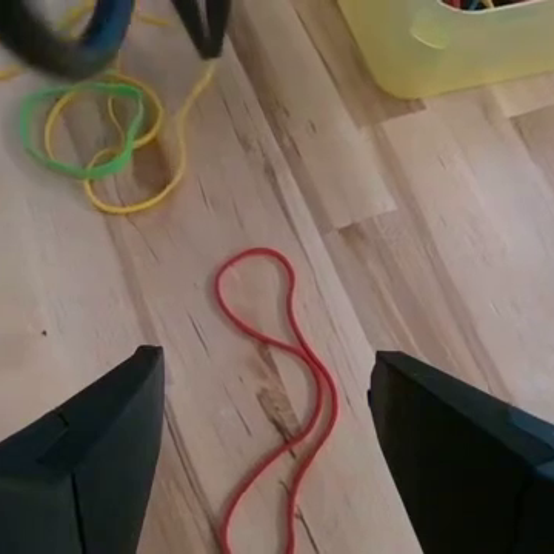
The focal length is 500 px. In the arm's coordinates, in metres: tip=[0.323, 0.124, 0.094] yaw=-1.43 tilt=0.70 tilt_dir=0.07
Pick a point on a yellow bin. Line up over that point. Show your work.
Yellow bin: pixel (437, 48)
Spot straight below the gripper: (239, 405)
Offset right in the image ≈ 0.088 m
Offset up in the image ≈ 0.153 m
Image right, in the arm's axes = (cos(yaw), sin(yaw)) = (cos(-1.43), sin(-1.43)) = (0.140, -0.990)
Image up, in the arm's axes = (-sin(yaw), cos(yaw)) = (0.990, 0.140)
Move = offset right · image right + offset up · image up = 0.088 · (0.140, -0.990) + 0.153 · (0.990, 0.140) = (0.164, -0.066) m
Target = tip + move = (0.323, 0.124) + (0.164, -0.066) = (0.487, 0.058) m
Distance to move = √(0.164² + (-0.066)²) = 0.177 m
Lined up to begin with (within 0.02 m)? 0.177 ≥ 0.02, so no
